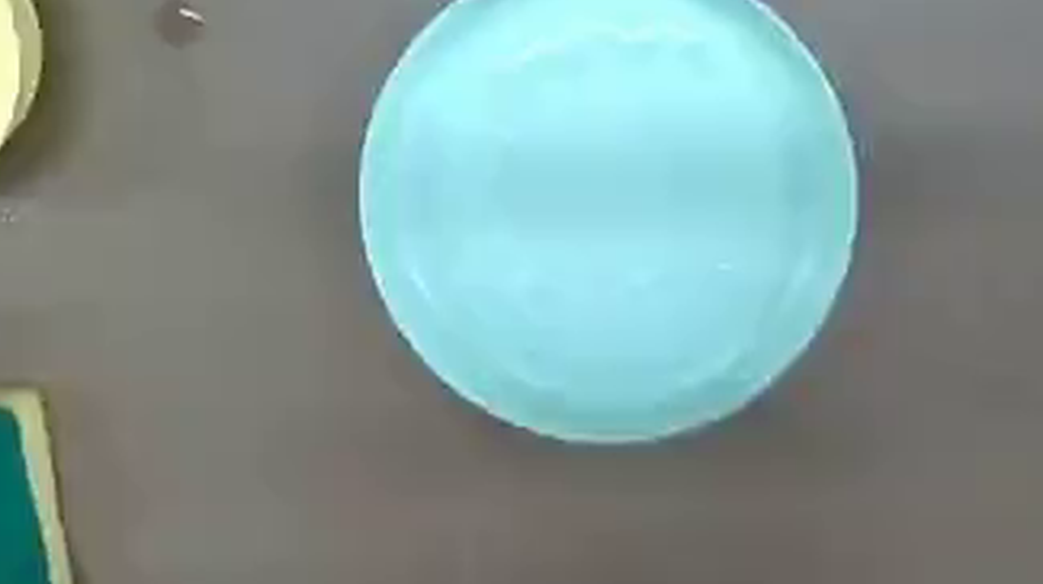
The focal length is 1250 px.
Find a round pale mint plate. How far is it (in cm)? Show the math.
Pixel: (611, 178)
Opposite edges: (361, 195), (855, 195)
Size in the image = 855 − 361 = 494 px
Actual size ≈ 18.3 cm
Depth = focal length × actual size ÷ size in the image = 1250 × 18.3 ÷ 494 = 46.3 cm
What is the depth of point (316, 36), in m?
0.457
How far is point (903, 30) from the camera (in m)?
0.456
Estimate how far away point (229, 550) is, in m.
0.528
